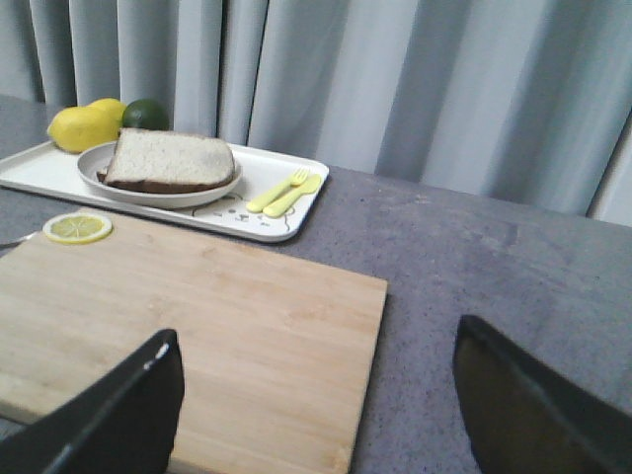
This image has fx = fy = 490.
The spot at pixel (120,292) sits 394 mm from the camera.
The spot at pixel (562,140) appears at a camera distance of 738 mm.
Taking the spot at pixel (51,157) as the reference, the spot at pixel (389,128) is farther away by 118 mm.
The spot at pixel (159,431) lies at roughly 100 mm from the camera.
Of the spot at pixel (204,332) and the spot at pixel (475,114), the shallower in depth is the spot at pixel (204,332).
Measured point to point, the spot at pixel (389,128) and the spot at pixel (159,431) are 715 mm apart.
